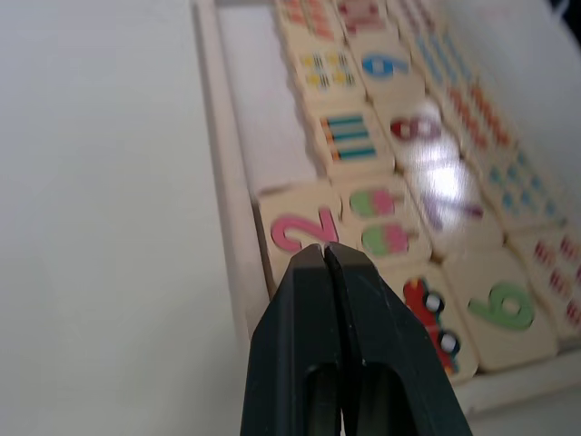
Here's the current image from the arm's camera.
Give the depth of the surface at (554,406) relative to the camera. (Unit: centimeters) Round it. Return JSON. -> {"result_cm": 11}
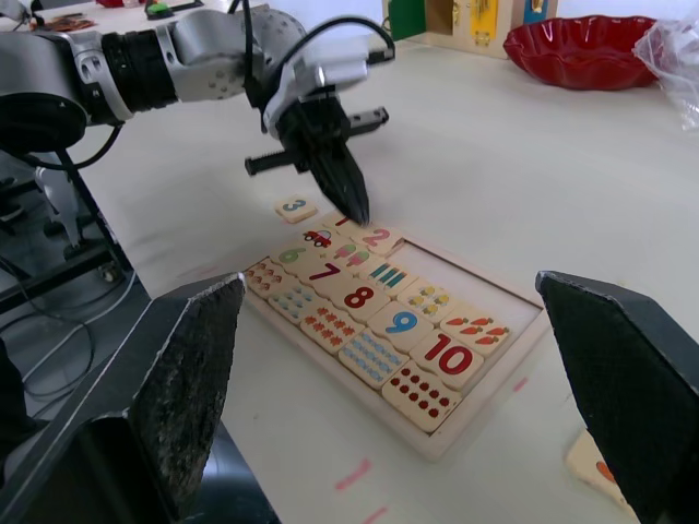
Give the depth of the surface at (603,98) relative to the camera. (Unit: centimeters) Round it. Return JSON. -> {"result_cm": 50}
